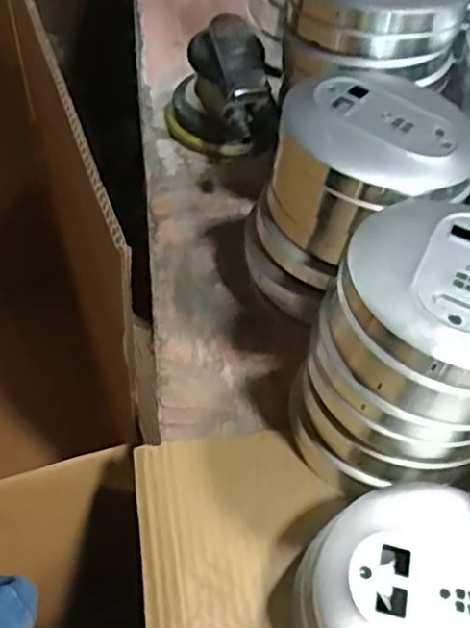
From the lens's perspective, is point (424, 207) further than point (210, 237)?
No

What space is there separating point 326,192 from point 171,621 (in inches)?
11.82

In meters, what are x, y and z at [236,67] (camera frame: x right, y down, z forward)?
(0.001, -0.210, 0.614)

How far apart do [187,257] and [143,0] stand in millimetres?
395

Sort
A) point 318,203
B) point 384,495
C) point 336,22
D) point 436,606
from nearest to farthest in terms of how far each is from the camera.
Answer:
point 436,606 → point 384,495 → point 318,203 → point 336,22

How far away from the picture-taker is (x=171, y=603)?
1.316ft

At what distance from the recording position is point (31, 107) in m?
0.781

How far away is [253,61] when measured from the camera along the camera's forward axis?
2.037 ft

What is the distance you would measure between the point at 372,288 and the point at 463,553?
158 millimetres

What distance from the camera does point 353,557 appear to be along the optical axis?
35.7cm

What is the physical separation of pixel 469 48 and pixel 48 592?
0.578m

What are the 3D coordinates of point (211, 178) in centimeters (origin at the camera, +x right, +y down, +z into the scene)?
(-2.3, -12.4, 65.1)

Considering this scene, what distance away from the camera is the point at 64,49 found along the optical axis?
1.313m

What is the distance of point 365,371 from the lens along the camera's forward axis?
16.43 inches

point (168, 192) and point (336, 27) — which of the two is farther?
point (168, 192)

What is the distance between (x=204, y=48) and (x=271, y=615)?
48.2 centimetres

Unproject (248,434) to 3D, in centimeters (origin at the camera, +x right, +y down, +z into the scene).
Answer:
(1.0, 8.9, 48.0)

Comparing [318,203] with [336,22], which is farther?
[336,22]

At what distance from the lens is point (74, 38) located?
1.284 metres

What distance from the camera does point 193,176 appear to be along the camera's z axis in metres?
0.652

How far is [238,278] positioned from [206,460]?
0.578 ft

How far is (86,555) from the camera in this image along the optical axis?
0.562 m

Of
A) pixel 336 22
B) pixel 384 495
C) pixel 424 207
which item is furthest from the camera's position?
pixel 336 22
